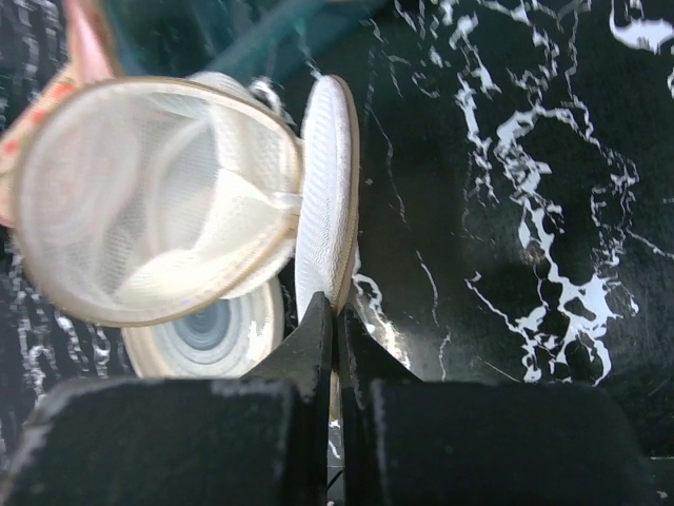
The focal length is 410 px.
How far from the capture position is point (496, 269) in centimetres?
26.7

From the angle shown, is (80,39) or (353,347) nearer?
(353,347)

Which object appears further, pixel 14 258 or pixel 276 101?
pixel 14 258

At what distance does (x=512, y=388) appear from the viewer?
0.033 metres

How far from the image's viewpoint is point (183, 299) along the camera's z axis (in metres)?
0.215

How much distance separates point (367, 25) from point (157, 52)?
0.761 ft

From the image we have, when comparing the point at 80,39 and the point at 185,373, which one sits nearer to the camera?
the point at 80,39

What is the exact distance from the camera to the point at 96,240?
8.76 inches

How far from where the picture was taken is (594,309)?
9.53 inches

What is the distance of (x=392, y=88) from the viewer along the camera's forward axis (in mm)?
298

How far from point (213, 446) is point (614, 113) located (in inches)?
11.14

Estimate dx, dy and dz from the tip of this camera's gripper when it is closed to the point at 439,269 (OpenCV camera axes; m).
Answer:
(0.070, -0.011, 0.135)

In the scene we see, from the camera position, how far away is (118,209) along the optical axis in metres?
0.224

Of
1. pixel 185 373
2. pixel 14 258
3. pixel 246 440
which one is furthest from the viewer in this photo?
pixel 14 258

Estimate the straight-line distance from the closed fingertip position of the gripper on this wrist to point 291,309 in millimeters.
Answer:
190

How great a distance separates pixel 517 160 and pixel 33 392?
2.051 feet

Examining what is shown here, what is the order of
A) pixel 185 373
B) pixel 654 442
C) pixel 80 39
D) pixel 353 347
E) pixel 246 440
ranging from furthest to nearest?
1. pixel 185 373
2. pixel 80 39
3. pixel 654 442
4. pixel 353 347
5. pixel 246 440

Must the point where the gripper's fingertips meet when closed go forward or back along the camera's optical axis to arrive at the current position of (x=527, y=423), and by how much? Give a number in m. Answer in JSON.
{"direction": "back", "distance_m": 0.118}

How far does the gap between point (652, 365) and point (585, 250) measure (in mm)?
73

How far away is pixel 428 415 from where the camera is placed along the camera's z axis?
0.032 metres

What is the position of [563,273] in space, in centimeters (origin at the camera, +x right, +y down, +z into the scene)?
(13.6, 1.0, 24.9)

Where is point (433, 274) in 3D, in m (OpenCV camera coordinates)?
(0.064, 0.012, 0.287)

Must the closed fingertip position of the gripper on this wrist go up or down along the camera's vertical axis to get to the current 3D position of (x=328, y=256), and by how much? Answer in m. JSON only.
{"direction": "up", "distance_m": 0.020}

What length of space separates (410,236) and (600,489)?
0.882 ft

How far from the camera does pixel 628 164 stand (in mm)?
233

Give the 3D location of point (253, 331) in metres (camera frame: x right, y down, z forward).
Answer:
(-0.074, 0.062, 0.347)

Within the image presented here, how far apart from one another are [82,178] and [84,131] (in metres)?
0.025
